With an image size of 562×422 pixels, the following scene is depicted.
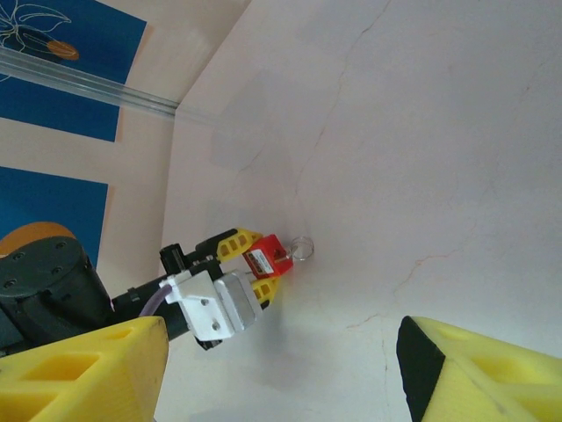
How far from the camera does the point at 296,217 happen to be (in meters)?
0.356

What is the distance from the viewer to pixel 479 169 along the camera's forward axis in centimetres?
20.1

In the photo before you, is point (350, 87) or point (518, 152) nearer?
point (518, 152)

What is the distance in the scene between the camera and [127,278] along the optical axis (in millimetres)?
804

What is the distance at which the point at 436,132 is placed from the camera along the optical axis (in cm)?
23.0

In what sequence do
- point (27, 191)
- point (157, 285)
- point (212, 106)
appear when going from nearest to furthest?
point (157, 285) → point (212, 106) → point (27, 191)

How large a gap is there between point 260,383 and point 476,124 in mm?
317

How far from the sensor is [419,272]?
0.739 feet

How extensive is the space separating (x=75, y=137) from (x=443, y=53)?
823 mm

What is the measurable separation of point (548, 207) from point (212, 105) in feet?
1.898

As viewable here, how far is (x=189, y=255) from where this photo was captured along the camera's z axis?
0.305m

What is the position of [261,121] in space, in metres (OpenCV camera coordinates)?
(-0.024, -0.118, 0.457)

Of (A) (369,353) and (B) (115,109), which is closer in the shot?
(A) (369,353)

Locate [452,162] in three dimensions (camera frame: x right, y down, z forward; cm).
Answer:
(11.0, -3.1, 21.7)

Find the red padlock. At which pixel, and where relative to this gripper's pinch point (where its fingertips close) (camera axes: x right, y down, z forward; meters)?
(264, 258), offset (-0.016, 0.013, 0.245)

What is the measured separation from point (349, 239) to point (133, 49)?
674mm

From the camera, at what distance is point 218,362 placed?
18.19 inches

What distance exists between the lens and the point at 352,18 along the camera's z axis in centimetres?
32.4
